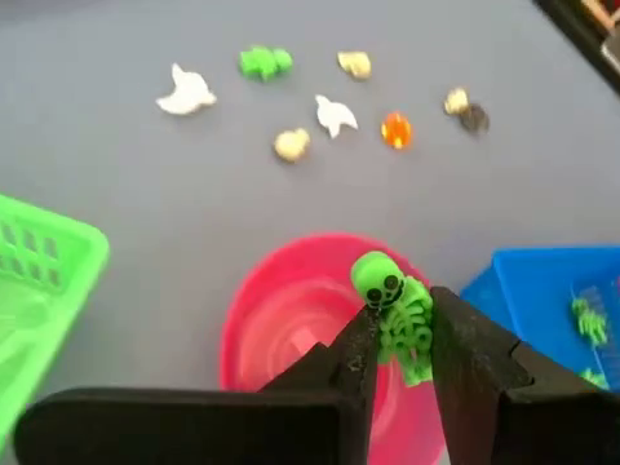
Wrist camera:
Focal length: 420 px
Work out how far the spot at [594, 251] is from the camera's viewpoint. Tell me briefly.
10 in or so.
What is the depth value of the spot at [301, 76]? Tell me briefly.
Maybe 12 in.
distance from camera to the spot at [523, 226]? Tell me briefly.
About 13 in.
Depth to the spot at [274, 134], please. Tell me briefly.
Roughly 11 in.
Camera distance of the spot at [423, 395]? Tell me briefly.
About 9 in from the camera.
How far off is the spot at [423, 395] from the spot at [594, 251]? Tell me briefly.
approx 6 in
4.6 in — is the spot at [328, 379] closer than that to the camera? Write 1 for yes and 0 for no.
1
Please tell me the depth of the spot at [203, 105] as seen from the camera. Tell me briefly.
10 in, roughly.
